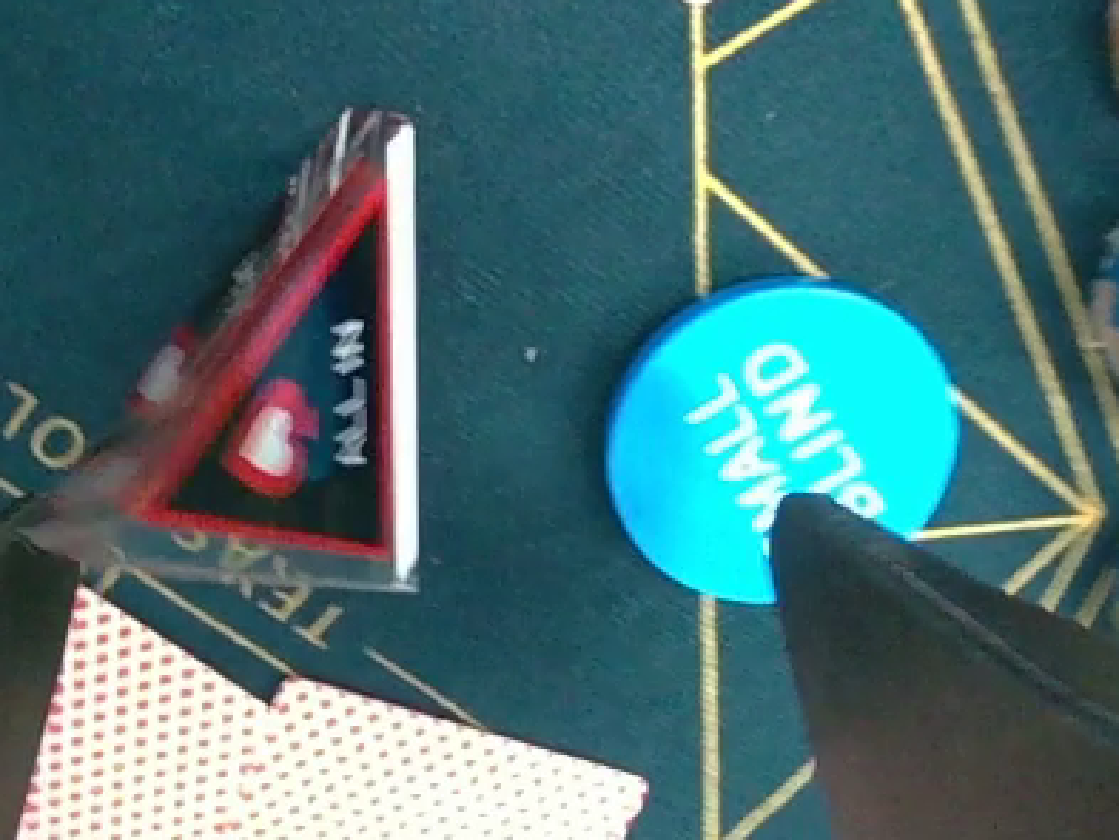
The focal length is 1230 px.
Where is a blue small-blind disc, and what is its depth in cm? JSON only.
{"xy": [781, 437], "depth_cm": 17.4}
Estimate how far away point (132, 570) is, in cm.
18.4
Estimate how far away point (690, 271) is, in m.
0.171
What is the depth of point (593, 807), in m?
0.203
